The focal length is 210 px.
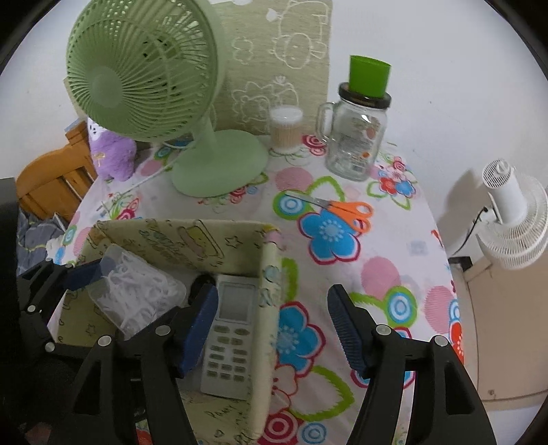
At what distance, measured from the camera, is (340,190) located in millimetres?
300

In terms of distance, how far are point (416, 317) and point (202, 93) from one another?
327mm

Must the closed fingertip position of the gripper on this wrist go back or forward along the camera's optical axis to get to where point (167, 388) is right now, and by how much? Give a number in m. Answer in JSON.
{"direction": "back", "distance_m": 0.083}

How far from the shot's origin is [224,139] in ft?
1.143

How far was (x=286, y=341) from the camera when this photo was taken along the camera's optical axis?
0.193 m

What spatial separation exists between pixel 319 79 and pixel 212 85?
24.6 centimetres

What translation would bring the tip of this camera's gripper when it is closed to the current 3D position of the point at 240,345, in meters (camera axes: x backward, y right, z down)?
(-0.039, -0.030, 0.063)

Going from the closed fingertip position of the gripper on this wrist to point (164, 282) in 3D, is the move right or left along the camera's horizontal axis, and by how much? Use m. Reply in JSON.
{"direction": "left", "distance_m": 0.079}

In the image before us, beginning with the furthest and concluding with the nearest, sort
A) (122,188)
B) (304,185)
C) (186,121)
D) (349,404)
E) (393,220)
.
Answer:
(122,188) → (304,185) → (393,220) → (186,121) → (349,404)

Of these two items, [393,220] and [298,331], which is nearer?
[298,331]

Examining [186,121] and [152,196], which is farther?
[152,196]

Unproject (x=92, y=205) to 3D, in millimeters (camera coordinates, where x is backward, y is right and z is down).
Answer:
(-330, -392, -62)

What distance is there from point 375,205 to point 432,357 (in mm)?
260

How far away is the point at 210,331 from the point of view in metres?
0.175

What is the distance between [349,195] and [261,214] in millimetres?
132

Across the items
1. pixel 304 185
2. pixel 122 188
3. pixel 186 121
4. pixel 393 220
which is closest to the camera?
pixel 186 121

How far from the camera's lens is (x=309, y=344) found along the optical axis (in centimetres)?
19.0

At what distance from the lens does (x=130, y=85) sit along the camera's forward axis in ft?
0.391

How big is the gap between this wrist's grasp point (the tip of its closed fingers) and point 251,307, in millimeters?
71

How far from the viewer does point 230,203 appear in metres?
0.297

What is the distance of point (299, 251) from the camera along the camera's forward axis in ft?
0.815

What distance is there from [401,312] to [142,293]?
0.257 m

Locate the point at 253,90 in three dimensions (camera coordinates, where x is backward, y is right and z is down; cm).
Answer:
(-32.4, -3.6, -26.7)

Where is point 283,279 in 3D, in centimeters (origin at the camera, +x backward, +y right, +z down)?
(-23.1, 1.2, 5.1)

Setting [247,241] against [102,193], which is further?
[102,193]

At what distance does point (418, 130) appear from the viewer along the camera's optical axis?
34.7 centimetres

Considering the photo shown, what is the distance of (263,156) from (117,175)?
0.314 metres
